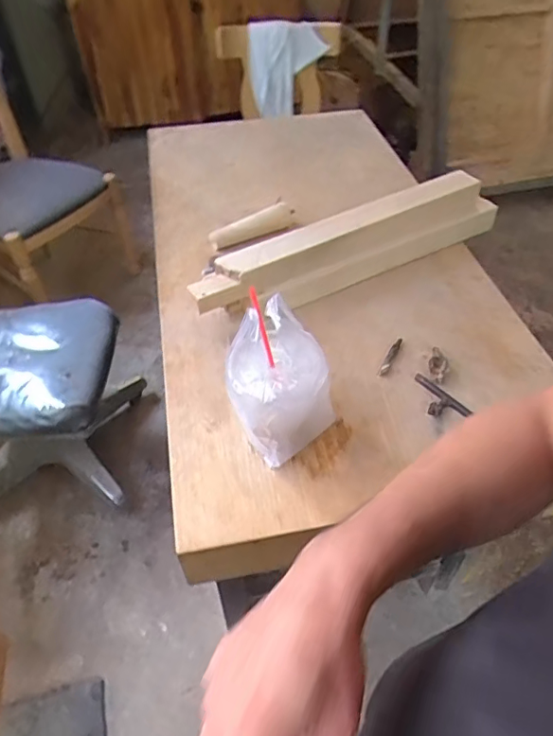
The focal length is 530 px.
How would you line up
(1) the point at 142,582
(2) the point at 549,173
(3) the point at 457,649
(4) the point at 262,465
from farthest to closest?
(2) the point at 549,173 > (1) the point at 142,582 > (4) the point at 262,465 > (3) the point at 457,649

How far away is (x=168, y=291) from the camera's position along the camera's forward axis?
39.47 inches

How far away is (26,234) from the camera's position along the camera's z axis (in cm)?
247.0

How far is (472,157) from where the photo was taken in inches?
91.64

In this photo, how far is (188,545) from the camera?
647 millimetres

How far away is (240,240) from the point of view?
109.5cm

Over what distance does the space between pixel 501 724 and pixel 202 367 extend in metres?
0.669

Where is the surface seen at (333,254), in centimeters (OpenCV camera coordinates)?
(9.8, -19.4, 90.8)

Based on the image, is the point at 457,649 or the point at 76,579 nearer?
the point at 457,649

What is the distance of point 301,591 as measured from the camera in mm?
305

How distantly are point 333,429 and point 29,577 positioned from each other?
44.72 inches

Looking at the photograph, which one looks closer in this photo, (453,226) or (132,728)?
(453,226)

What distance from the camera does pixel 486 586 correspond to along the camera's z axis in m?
0.688

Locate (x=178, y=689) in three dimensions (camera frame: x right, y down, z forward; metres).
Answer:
(-0.229, 0.751, 1.238)

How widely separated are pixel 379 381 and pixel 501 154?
74.32 inches

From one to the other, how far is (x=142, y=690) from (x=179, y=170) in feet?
4.167

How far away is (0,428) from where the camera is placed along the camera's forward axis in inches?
50.11

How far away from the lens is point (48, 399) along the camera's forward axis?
1.380m

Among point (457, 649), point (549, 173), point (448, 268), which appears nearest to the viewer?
point (457, 649)

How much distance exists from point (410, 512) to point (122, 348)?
194.2 cm

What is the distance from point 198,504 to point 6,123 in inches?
92.49

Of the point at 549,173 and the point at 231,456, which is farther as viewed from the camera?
the point at 549,173

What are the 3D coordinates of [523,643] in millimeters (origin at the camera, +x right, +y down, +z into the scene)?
(118, 132, 253)
